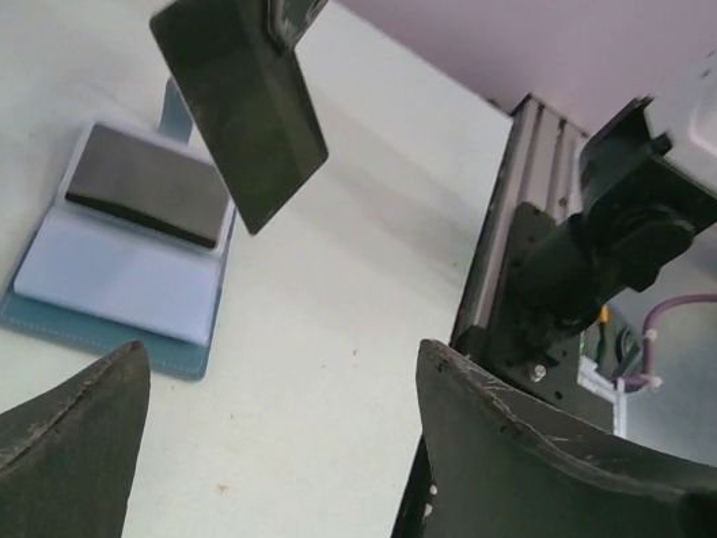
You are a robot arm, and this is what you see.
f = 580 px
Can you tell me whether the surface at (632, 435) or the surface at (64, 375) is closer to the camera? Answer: The surface at (64, 375).
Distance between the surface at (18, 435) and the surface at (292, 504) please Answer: Approximately 218 millimetres.
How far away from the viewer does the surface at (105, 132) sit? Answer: Approximately 322 millimetres.
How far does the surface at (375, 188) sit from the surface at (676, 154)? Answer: Approximately 199 millimetres.
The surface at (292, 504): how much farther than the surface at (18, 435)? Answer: Approximately 198 millimetres.
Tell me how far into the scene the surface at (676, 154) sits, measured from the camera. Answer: Approximately 343 millimetres.
